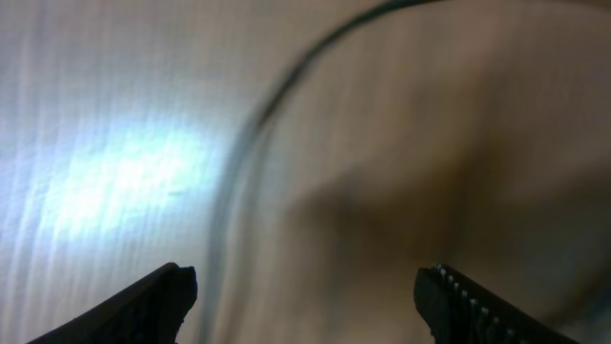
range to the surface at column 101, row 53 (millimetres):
160
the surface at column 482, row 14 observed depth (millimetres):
163
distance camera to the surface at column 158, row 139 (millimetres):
165
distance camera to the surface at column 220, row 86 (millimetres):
163
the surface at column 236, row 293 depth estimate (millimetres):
175
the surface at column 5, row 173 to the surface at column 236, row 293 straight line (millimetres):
141
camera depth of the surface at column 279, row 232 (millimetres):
172
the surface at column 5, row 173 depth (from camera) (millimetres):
166
